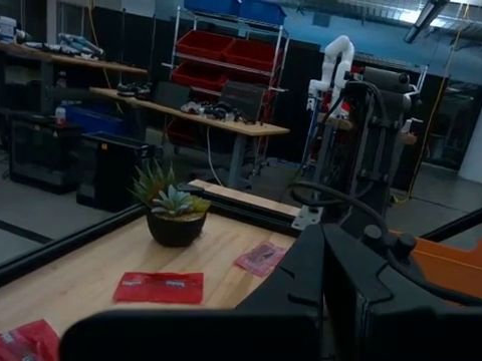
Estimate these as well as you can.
[INFO] length (the red packet) (centimetres): 11.3
[INFO] depth order the red packet vs the plant - farther: plant
